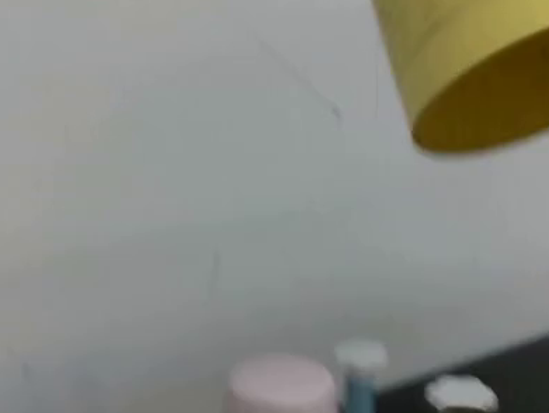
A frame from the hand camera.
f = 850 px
How far from the camera would you say the surface at [194, 215] is? Its depth is about 0.623 meters.
Please identify which of the surface at [17, 163] and the surface at [343, 315] is nearest the camera. Going with the surface at [17, 163].
Need depth of the surface at [447, 239] from the camera. It's about 0.784 meters away.
Tell me whether the surface at [103, 290] is closer to the camera than the surface at [398, 266]. True or false? true
